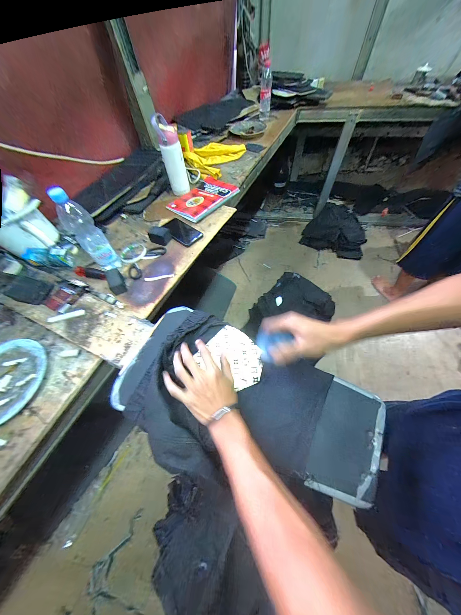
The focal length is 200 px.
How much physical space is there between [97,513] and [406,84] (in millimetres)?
3005

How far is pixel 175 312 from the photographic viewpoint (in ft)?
1.675

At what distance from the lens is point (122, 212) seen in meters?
0.766

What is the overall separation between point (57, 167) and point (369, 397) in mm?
1181

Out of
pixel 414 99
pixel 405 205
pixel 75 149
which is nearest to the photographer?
pixel 75 149

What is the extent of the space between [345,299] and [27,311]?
5.399 feet

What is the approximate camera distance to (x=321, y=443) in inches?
14.01

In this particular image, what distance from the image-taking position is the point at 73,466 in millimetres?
949

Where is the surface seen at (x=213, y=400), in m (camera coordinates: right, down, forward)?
(-0.030, 0.162, 0.349)

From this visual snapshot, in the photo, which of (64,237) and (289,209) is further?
(289,209)

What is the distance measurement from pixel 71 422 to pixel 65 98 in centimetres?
107.4

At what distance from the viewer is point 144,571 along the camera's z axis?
83.2 centimetres

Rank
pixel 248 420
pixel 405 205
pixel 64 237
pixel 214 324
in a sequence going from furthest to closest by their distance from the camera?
1. pixel 405 205
2. pixel 64 237
3. pixel 214 324
4. pixel 248 420

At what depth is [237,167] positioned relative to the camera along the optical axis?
911 millimetres

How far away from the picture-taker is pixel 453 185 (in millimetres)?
1791

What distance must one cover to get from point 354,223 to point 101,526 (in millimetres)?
2487

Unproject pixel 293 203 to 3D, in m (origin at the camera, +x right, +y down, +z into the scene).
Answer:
(0.626, -1.026, 1.977)

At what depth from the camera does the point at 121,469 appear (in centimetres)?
99.0

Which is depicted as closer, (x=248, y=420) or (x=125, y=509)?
(x=248, y=420)

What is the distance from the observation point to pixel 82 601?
792 millimetres

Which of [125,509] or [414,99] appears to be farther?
[414,99]

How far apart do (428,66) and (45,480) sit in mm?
3158

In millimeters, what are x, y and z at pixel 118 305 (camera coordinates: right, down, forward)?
(-311, -4, 555)
